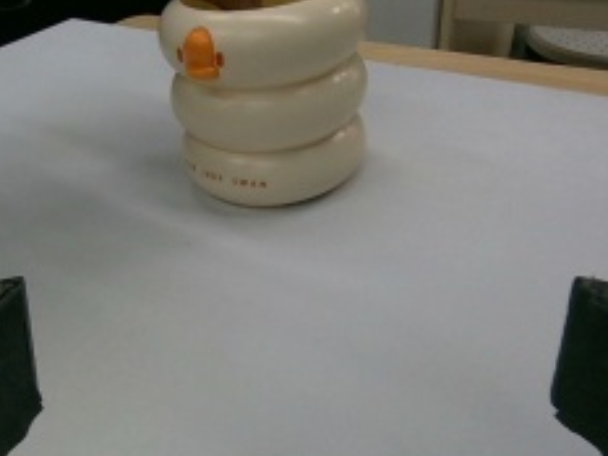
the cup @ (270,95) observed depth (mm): 263
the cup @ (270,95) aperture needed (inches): 3.8
